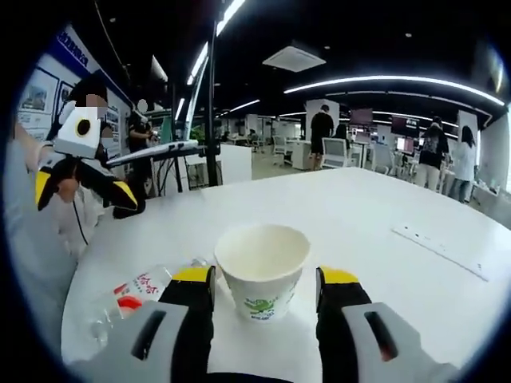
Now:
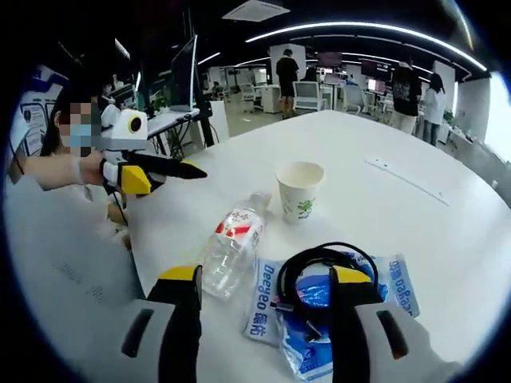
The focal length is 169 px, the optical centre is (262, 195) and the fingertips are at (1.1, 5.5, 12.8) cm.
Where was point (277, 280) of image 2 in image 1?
out of view
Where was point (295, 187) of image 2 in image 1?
[238, 277]
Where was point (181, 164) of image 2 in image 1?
[113, 184]
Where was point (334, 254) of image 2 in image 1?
out of view
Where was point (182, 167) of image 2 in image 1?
[112, 187]
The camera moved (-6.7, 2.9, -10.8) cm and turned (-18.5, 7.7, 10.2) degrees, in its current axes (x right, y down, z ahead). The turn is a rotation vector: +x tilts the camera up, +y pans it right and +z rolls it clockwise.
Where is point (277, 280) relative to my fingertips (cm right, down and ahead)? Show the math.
In image 1: out of view, so can't triangulate
Estimated depth ≈ 18.2 cm
Right of the camera ≈ 1.8 cm
Down from the camera ≈ 10.1 cm
From the fingertips = (right, down, depth) - fingertips = (1.8, 10.1, 18.2) - (1.1, 5.5, 12.8) = (0.7, 4.6, 5.4) cm
Would closing now pinch that exact spot? no
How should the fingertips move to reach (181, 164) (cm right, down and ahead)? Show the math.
In image 1: (113, 184)
Lens distortion: too large to triangulate
Estimated depth ≈ 23.3 cm
Right of the camera ≈ -12.3 cm
Down from the camera ≈ -4.6 cm
From the fingertips = (right, down, depth) - fingertips = (-12.3, -4.6, 23.3) - (1.1, 5.5, 12.8) = (-13.4, -10.1, 10.5) cm
Would closing now pinch that exact spot? no
